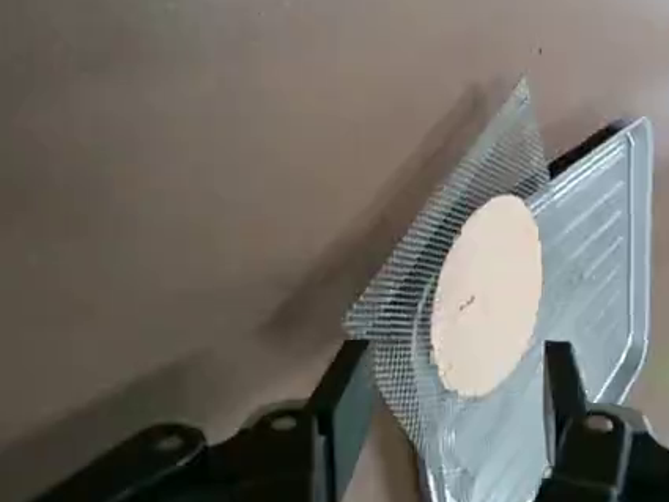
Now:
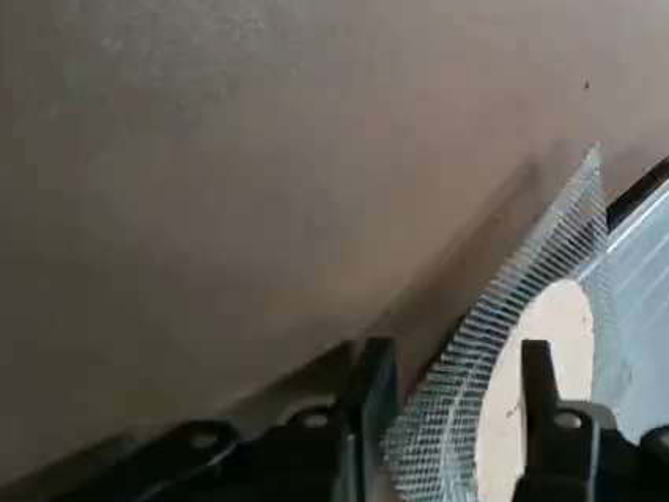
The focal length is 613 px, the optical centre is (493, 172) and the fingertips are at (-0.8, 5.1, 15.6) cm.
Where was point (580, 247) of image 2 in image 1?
[518, 166]
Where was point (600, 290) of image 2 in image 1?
[545, 226]
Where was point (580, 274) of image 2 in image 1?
[523, 198]
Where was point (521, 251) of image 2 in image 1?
[462, 164]
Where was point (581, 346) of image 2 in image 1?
[528, 258]
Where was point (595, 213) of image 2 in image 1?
[531, 137]
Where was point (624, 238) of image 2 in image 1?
[568, 185]
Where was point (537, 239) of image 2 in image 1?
[477, 155]
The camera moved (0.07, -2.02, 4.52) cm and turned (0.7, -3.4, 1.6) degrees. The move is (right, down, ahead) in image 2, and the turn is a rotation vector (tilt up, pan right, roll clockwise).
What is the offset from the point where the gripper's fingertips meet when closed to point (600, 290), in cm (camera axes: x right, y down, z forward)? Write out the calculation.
In image 1: (545, 226)
Lens distortion: small
Without the rotation = (545, 226) rotated by (-0.7, 3.4, -1.6) degrees = (584, 232)
Shift in y = 232 - 290 = -58 px
Pixels from centre = 232 - 172 = 60 px
Depth = (focal length * move down - pixels from centre * move ahead) / shift = (613 * (-2.02) - 60 * 4.52) / (-58) = (-1238.26 - 271.2) / (-58) = -1509.46 / (-58) = 26.0 cm
Right of the camera = (x - centre x) * depth / focal length = (600 - 493) * 26.0 / 613 = 4.5 cm
Down from the camera = (y - centre y) * depth / focal length = (290 - 172) * 26.0 / 613 = 5.0 cm
From the fingertips = (right, down, depth) - fingertips = (4.5, 5.0, 26.0) - (-0.8, 5.1, 15.6) = (5.3, -0.1, 10.4) cm
Between the fingers? no
